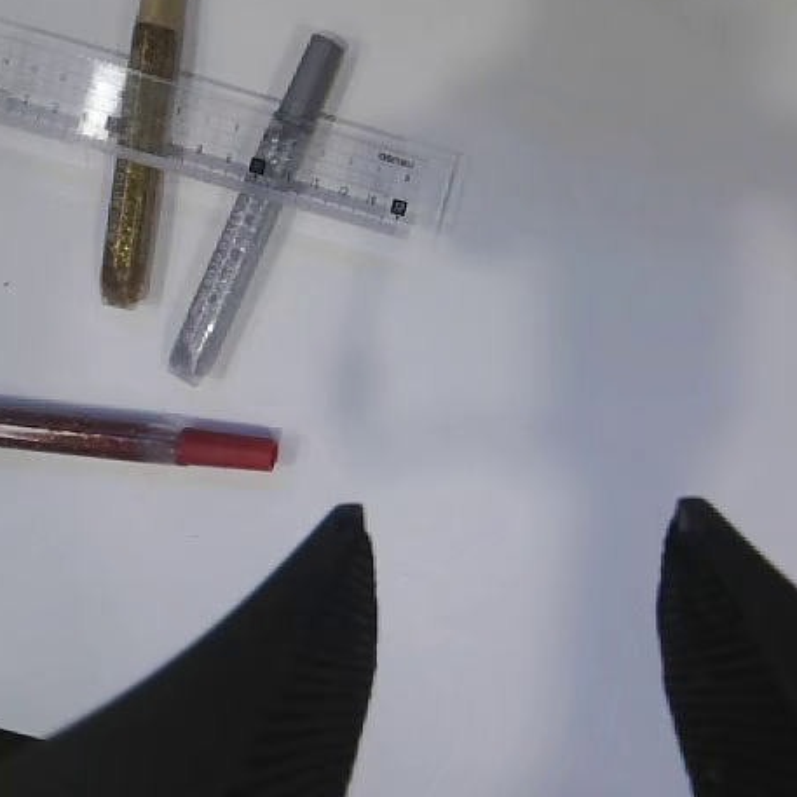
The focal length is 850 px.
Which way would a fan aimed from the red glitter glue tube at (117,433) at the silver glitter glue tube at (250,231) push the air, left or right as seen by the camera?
right
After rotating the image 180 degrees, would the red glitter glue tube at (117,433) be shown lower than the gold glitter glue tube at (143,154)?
no
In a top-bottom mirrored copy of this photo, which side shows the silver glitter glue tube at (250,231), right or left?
left
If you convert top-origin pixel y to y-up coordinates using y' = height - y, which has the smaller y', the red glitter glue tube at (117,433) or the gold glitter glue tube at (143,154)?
the red glitter glue tube
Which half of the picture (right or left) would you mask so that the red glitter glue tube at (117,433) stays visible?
right
